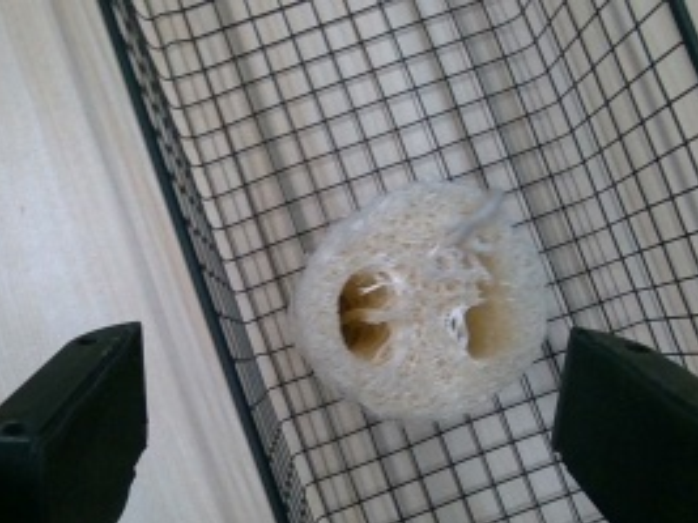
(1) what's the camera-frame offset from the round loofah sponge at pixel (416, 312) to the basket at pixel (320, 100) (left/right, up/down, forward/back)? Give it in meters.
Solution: left by 0.021, then up by 0.086, then forward by 0.085
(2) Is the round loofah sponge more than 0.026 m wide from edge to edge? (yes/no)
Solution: yes
